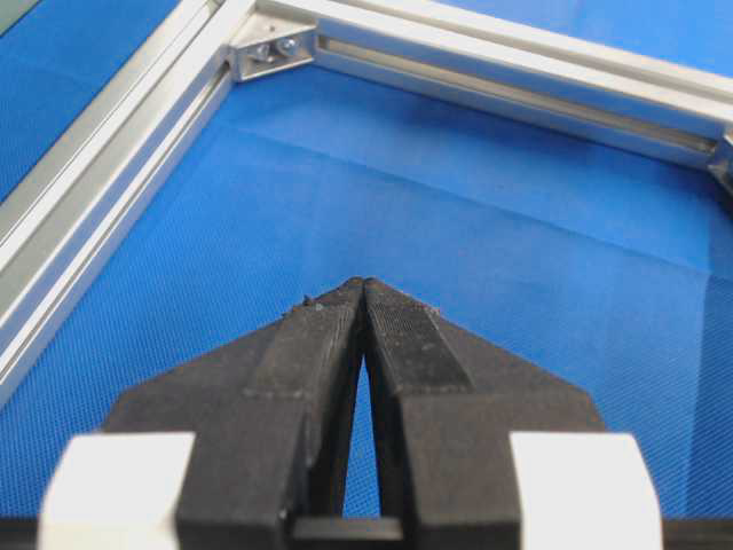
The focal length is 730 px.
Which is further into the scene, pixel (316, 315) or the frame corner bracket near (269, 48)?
the frame corner bracket near (269, 48)
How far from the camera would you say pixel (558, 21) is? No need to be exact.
roughly 37 cm
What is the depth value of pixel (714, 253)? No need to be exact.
roughly 28 cm
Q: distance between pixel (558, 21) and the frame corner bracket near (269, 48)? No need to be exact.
roughly 15 cm
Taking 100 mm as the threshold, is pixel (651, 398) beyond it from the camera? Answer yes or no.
yes
